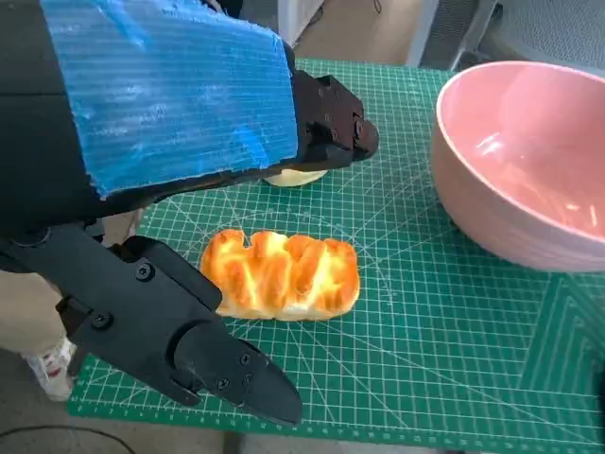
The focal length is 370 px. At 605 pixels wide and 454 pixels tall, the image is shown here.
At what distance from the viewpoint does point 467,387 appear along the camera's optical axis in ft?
0.832

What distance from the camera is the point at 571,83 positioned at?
325 mm

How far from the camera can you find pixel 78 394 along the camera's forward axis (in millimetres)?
240

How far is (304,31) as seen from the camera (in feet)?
5.965

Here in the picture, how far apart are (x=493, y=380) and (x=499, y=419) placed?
0.025m

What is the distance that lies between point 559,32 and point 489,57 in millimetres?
202

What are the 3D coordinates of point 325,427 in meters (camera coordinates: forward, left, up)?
(0.236, -0.016, -0.126)

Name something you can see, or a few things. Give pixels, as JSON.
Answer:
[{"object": "round bun", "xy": [296, 177]}]

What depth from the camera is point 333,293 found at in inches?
9.83

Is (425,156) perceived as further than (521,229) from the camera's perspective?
Yes

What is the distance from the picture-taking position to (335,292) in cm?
25.0

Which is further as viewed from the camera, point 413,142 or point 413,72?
point 413,72

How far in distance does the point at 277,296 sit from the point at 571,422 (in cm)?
21.2

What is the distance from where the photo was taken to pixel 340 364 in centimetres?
25.9

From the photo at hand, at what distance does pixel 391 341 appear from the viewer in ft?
0.885

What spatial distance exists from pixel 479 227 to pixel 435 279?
5.9 cm

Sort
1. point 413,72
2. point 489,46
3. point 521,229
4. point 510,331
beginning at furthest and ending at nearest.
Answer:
1. point 489,46
2. point 413,72
3. point 510,331
4. point 521,229

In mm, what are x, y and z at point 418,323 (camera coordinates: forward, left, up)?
(279, -88, -71)
